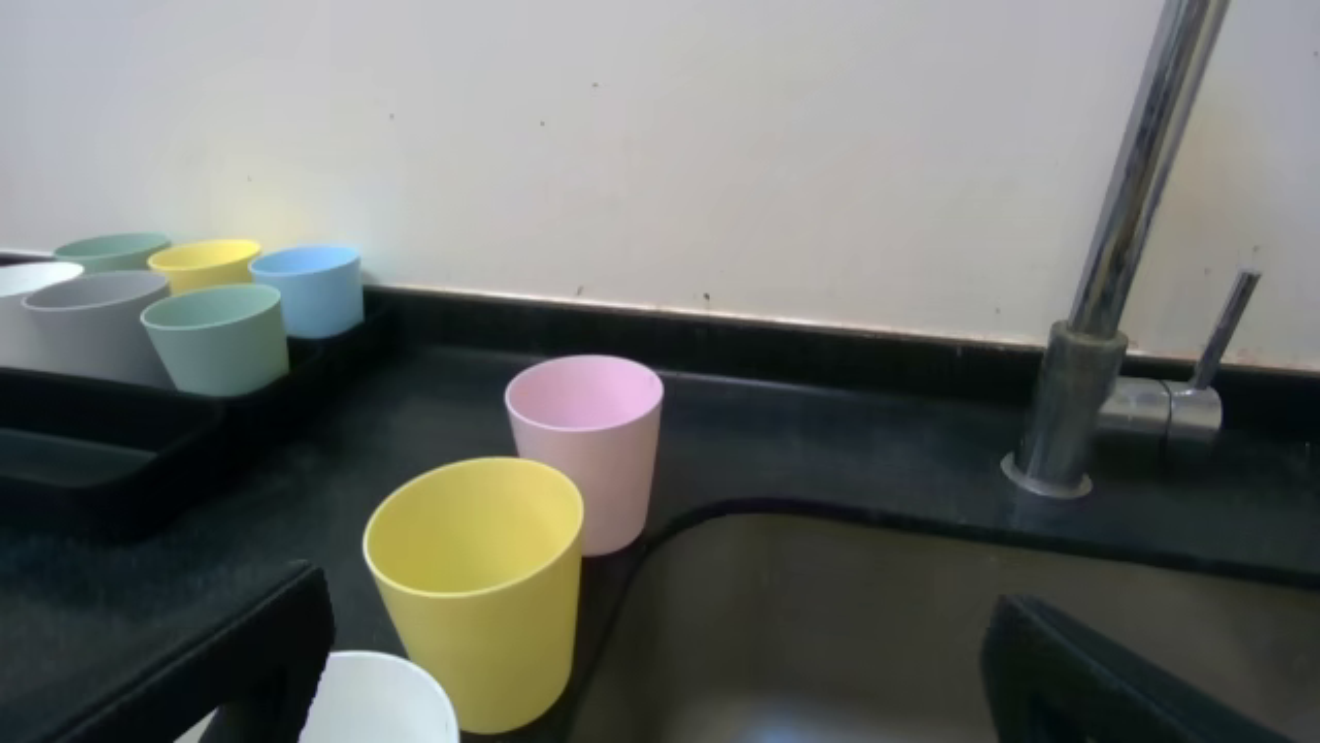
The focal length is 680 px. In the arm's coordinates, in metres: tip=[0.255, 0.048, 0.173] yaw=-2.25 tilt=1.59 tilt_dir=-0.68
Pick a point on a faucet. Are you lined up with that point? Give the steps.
Faucet: pixel (1087, 399)
Going straight down, the gripper lands: below the picture
Offset right in the picture ≈ 0.223 m
Offset up in the picture ≈ 0.246 m
Picture right, in the arm's axes = (cos(yaw), sin(yaw)) = (cos(-2.25), sin(-2.25)) = (-0.628, -0.778)
Picture up, in the arm's axes = (-sin(yaw), cos(yaw)) = (0.778, -0.628)
Move = offset right × picture right + offset up × picture up = 0.223 × (-0.628, -0.778) + 0.246 × (0.778, -0.628) = (0.051, -0.328) m
New position = tip + move = (0.255, 0.048) + (0.051, -0.328) = (0.306, -0.280) m
Distance to move = √(0.051² + (-0.328)²) = 0.332 m
Lined up (within 0.02 m)? 0.332 ≥ 0.02, so no
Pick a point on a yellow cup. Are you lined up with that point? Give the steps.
Yellow cup: pixel (475, 533)
Going straight down, the gripper lands: below the picture
Offset right in the picture ≈ -0.080 m
Offset up in the picture ≈ 0.146 m
Picture right, in the arm's axes = (cos(yaw), sin(yaw)) = (cos(-2.25), sin(-2.25)) = (-0.628, -0.778)
Picture up, in the arm's axes = (-sin(yaw), cos(yaw)) = (0.778, -0.628)
Move = offset right × picture right + offset up × picture up = -0.080 × (-0.628, -0.778) + 0.146 × (0.778, -0.628) = (0.164, -0.029) m
New position = tip + move = (0.255, 0.048) + (0.164, -0.029) = (0.419, 0.019) m
Distance to move = √(0.164² + (-0.029)²) = 0.167 m
Lined up (within 0.02 m)? 0.167 ≥ 0.02, so no
